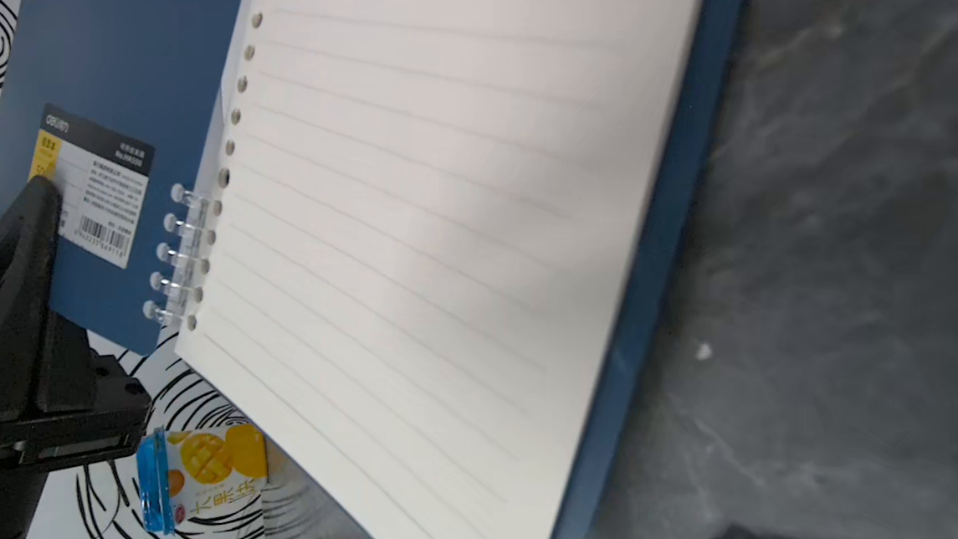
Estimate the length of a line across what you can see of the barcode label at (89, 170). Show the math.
Actual size ≈ 4.0 cm
Edge pixels: (70, 241), (102, 127)
Size in pixels = √((102 − 70)² + (241 − 127)²) = 118 px
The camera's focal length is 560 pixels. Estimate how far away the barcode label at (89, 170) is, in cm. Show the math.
Depth = focal length × actual size / size in pixels = 560 × 4.0 / 118 = 19.0 cm
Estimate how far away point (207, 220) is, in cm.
18.4
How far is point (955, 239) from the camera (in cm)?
6.0
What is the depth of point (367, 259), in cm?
14.3
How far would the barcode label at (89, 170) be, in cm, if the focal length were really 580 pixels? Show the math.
Depth = focal length × actual size / size in pixels = 580 × 4.0 / 118 = 19.7 cm
